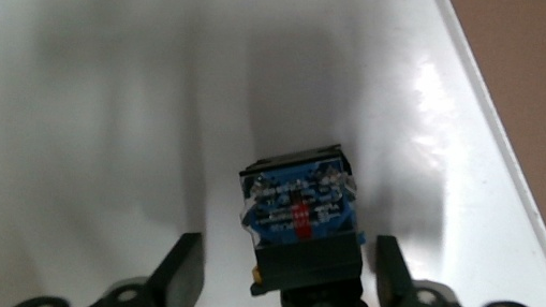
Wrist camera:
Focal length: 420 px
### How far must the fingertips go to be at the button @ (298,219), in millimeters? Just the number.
40

